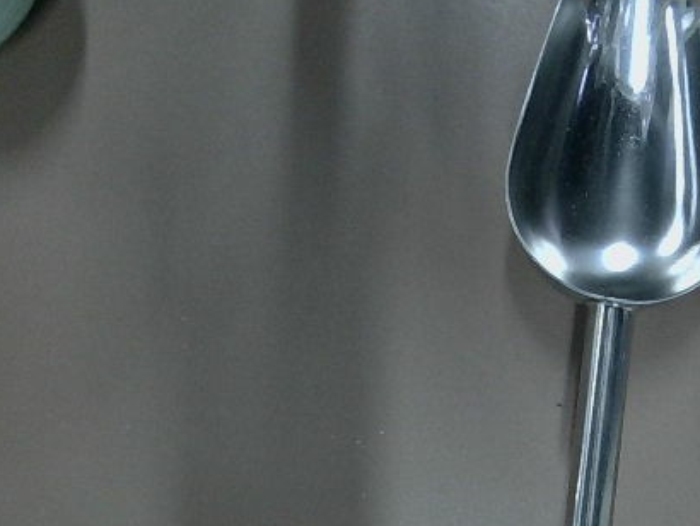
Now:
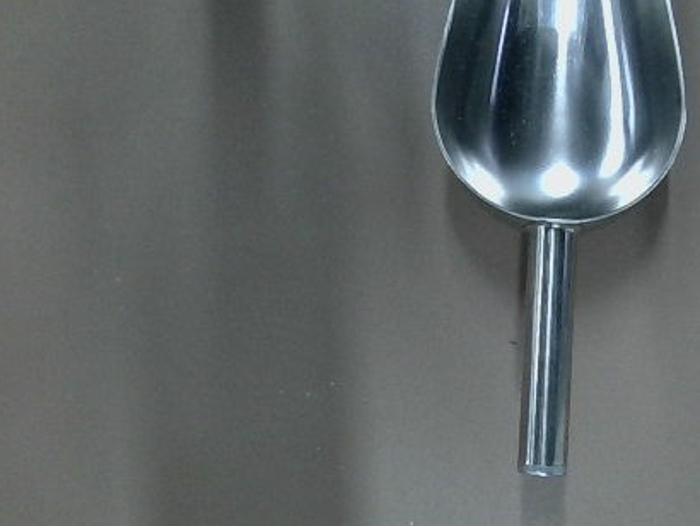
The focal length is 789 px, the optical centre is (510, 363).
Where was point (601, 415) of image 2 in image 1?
[640, 481]
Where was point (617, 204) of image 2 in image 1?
[674, 285]
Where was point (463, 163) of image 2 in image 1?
[530, 235]
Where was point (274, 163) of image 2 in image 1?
[341, 215]
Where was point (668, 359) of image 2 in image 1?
out of view
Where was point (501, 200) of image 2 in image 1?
[562, 274]
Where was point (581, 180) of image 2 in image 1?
[639, 256]
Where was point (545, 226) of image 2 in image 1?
[605, 304]
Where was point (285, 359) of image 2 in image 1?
[339, 405]
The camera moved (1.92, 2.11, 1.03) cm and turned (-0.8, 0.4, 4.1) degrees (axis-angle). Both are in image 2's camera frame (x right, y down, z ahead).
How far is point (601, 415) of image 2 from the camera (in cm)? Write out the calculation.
In image 1: (640, 481)
Lens distortion: small
With the camera's turn undone = (640, 481) rotated by (0.8, -0.4, -4.1) degrees = (642, 460)
Disparity in y = 460 - 415 = 45 px
Pixels from centre = 460 - 363 = 97 px
Depth = (focal length · move down - pixels from centre · move ahead) / disparity = (789 · 2.11 - 97 · 1.03) / 45 = (1664.79 - 99.91) / 45 = 1564.88 / 45 = 34.8 cm
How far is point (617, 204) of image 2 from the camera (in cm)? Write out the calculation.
In image 1: (674, 285)
Lens distortion: small
With the camera's turn undone = (674, 285) rotated by (0.8, -0.4, -4.1) degrees = (662, 263)
Disparity in y = 263 - 204 = 59 px
Pixels from centre = 263 - 363 = -100 px
Depth = (focal length · move down - pixels from centre · move ahead) / disparity = (789 · 2.11 - (-100) · 1.03) / 59 = (1664.79 - (-103)) / 59 = 1767.79 / 59 = 30.0 cm
